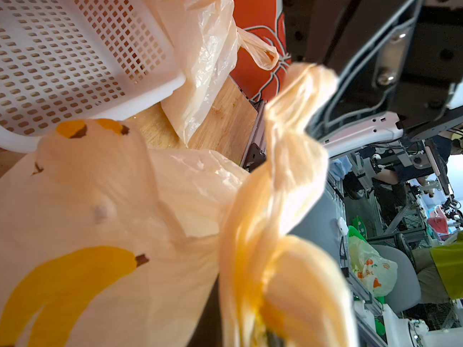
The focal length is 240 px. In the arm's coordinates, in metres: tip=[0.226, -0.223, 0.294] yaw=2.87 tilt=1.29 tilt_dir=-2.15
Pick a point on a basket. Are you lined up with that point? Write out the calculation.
Basket: pixel (30, 24)
Where the gripper would land if it went straight down: (49, 320)
Error right in the picture ≈ -0.166 m
Error up in the picture ≈ 0.308 m
Picture right, in the arm's axes = (cos(yaw), sin(yaw)) = (cos(2.87), sin(2.87)) = (-0.963, 0.268)
Picture up, in the arm's axes = (-sin(yaw), cos(yaw)) = (-0.268, -0.963)
Move = error right * picture right + error up * picture up = -0.166 * (-0.963, 0.268) + 0.308 * (-0.268, -0.963) = (0.077, -0.341) m
Target = tip + move = (0.226, -0.223) + (0.077, -0.341) = (0.303, -0.564) m
Length of the move = sqrt(0.077^2 + (-0.341)^2) = 0.350 m
Lined up (within 0.02 m)? 0.350 >= 0.02, so no
